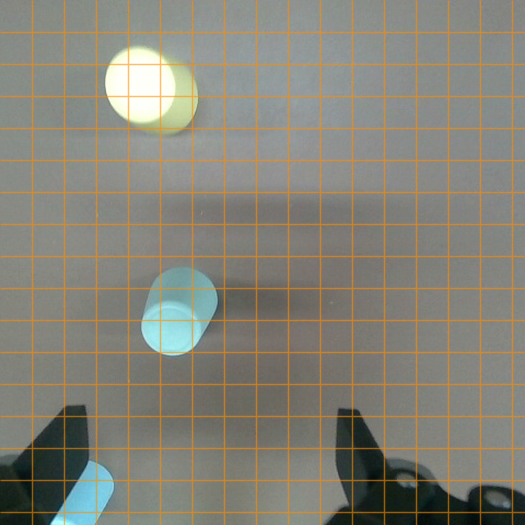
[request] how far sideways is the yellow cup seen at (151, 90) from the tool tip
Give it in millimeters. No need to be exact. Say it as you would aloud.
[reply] Left by sixty-one millimetres
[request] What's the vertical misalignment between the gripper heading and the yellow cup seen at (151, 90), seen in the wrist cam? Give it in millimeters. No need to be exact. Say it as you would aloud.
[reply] Up by one hundred seventy-six millimetres
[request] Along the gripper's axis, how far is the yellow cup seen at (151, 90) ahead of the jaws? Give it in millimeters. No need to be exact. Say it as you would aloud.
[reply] One hundred ninety-one millimetres
